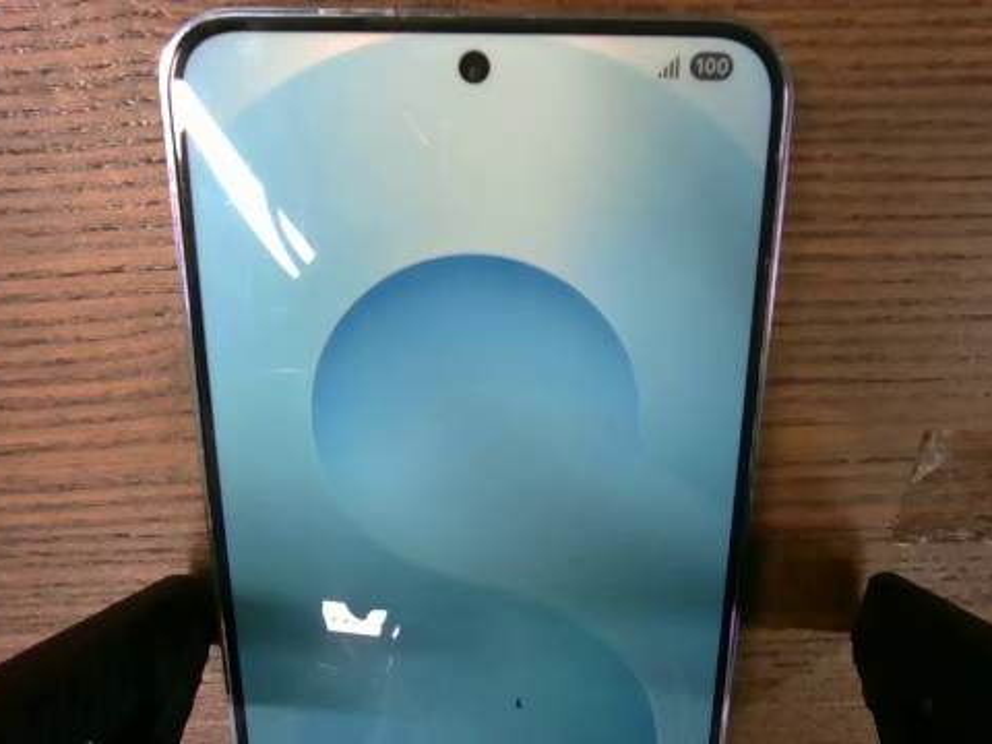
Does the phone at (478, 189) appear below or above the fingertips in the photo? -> Above.
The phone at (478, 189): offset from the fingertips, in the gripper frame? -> 0.006 metres to the left, 0.057 metres up, 0.008 metres forward.
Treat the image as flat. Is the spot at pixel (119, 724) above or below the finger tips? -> Below.
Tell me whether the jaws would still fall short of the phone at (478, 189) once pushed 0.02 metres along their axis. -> Nope.
